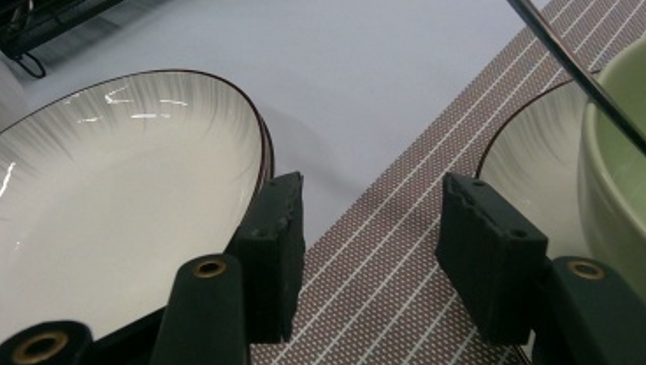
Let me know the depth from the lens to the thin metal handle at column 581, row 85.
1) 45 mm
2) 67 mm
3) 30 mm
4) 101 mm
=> 4
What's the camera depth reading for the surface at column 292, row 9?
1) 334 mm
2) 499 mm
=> 1
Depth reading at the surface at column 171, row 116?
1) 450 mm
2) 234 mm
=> 2
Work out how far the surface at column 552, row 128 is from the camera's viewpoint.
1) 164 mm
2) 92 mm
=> 1
